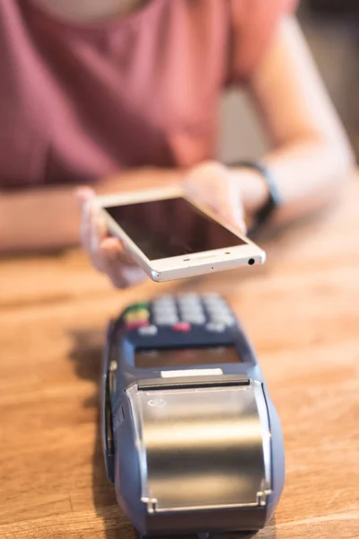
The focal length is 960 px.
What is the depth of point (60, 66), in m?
0.89
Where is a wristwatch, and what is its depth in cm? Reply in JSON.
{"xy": [272, 193], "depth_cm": 85.5}
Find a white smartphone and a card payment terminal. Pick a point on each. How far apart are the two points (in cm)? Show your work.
White smartphone: at (175, 234), depth ≈ 65.8 cm
Card payment terminal: at (189, 419), depth ≈ 54.6 cm
Offset in the image plane ≈ 11.1 cm
Depth offset = 65.8 - 54.6 = 11.2 cm
Straight-line distance = √(offset in the image plane² + depth offset²) = √(11.1² + 11.2²) = 15.8 cm
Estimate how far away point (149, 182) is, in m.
0.90
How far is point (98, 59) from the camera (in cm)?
88.9
